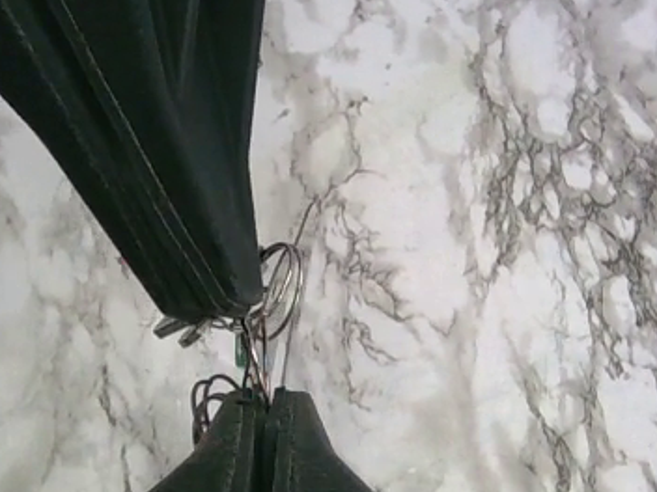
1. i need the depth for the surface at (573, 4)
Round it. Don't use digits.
fifty-five centimetres
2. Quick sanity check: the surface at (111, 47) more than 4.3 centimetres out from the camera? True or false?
true
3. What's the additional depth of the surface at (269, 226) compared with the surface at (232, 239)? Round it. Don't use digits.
twenty-eight centimetres
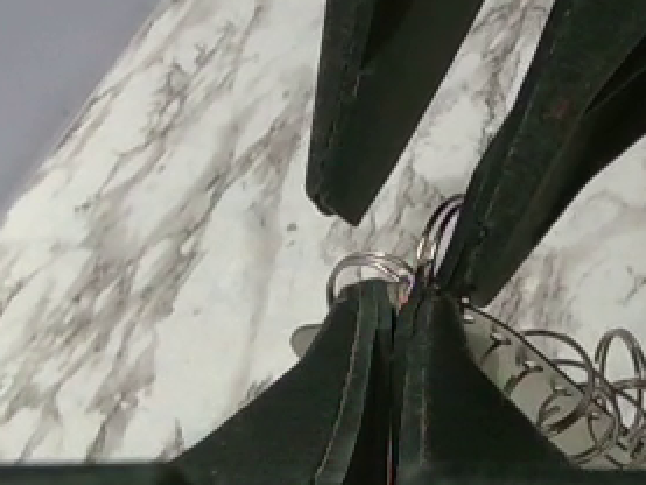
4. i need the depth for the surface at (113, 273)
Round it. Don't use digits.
sixty-two centimetres
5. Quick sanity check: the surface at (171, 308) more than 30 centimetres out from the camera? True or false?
true
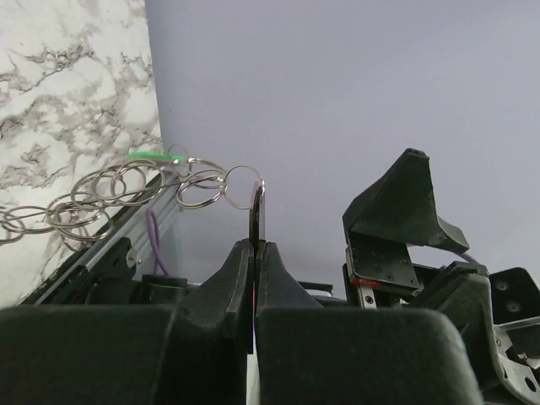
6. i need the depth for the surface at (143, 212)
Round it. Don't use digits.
fifty-four centimetres
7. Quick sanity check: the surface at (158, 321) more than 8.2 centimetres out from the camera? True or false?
false
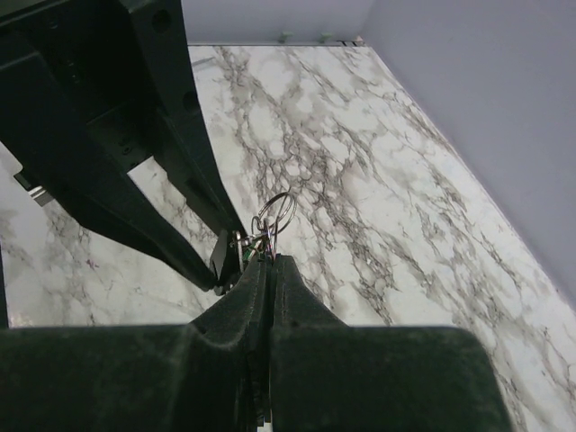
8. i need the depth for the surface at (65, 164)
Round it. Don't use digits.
twelve centimetres
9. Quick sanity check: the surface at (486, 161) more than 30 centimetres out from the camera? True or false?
true
